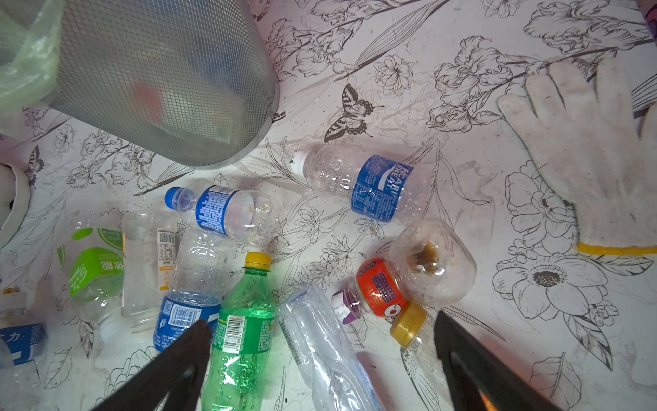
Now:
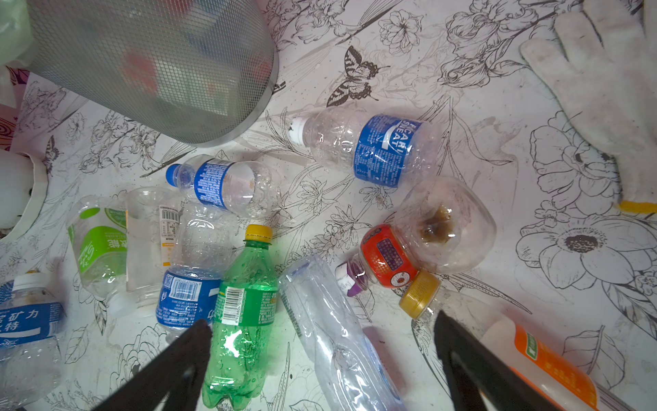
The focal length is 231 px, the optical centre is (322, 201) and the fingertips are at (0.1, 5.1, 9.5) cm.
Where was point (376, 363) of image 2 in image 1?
[368, 387]
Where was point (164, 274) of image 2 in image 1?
[163, 299]
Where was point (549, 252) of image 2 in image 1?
[520, 286]
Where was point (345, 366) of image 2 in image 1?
[338, 390]
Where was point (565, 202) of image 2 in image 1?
[534, 242]
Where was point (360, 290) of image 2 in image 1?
[354, 318]
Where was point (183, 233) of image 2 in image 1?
[184, 260]
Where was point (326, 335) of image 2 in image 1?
[321, 360]
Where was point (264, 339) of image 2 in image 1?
[261, 364]
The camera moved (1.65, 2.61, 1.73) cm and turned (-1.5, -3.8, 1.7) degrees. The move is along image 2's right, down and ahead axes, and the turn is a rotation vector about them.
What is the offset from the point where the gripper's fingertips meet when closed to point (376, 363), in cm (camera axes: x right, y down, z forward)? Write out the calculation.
Match in image 1: (368, 387)
Lens distortion: small, but non-square pixels can throw off triangulation
Depth by eye ≈ 21.6 cm
Right of the camera ≈ 5.1 cm
Down from the camera ≈ 14.1 cm
Offset = (right, down, depth) - fingertips = (5.1, 14.1, 21.6) - (0.1, 5.1, 9.5) = (5.0, 9.0, 12.1) cm
Would closing now pinch that exact spot? no
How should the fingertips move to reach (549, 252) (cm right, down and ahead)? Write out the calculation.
Match in image 1: (520, 286)
Lens distortion: small, but non-square pixels can throw off triangulation
Depth by eye ≈ 21.3 cm
Right of the camera ≈ 21.0 cm
Down from the camera ≈ 4.4 cm
Offset = (right, down, depth) - fingertips = (21.0, 4.4, 21.3) - (0.1, 5.1, 9.5) = (20.9, -0.7, 11.8) cm
Would closing now pinch that exact spot? no
